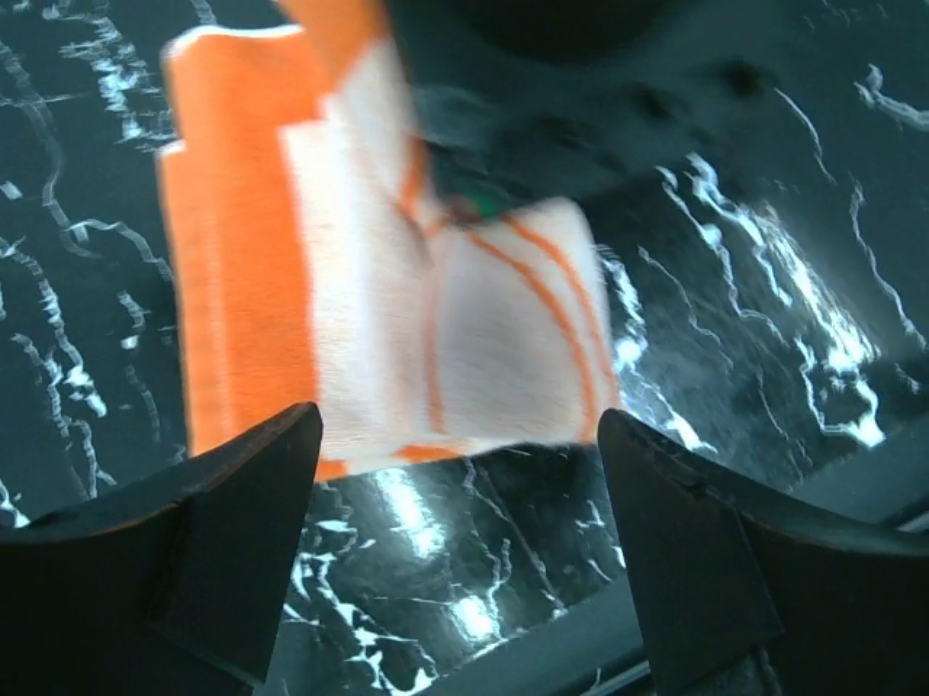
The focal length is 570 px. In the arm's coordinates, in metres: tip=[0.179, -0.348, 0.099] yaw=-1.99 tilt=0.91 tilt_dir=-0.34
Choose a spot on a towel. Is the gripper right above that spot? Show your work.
Towel: at (440, 340)
Going straight down, the gripper lands at: (467, 420)
Offset right in the image: about -0.007 m
Offset up in the image: about 0.024 m
Image right, in the arm's axes = (cos(yaw), sin(yaw)) = (cos(-1.99), sin(-1.99)) = (-0.407, -0.913)
Image up, in the arm's axes = (-sin(yaw), cos(yaw)) = (0.913, -0.407)
Move = offset right * image right + offset up * image up = -0.007 * (-0.407, -0.913) + 0.024 * (0.913, -0.407) = (0.025, -0.003) m
Goal = tip + move = (0.179, -0.348) + (0.025, -0.003) = (0.204, -0.351) m
Distance to move = sqrt(0.025^2 + (-0.003)^2) = 0.025 m
Lined up (within 0.02 m)? 0.025 >= 0.02, so no
